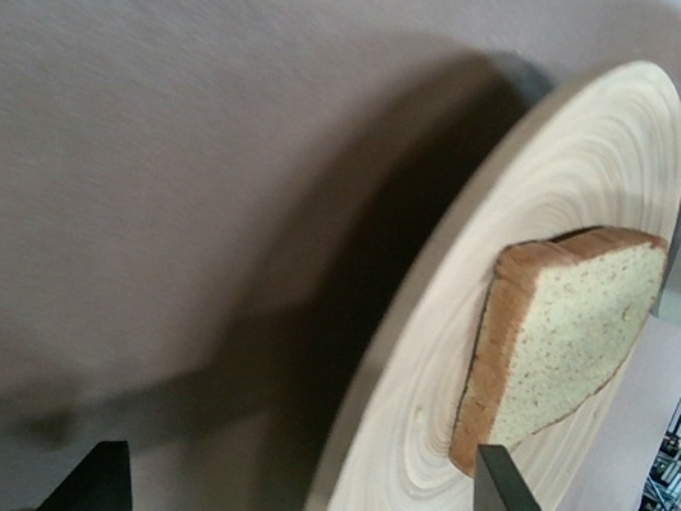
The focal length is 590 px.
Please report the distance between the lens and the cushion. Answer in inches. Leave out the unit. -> can't see any cushion
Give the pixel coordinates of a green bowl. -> no green bowl in view
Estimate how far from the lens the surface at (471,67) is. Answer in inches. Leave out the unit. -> 8.4
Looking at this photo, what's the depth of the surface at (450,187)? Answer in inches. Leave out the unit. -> 9.1
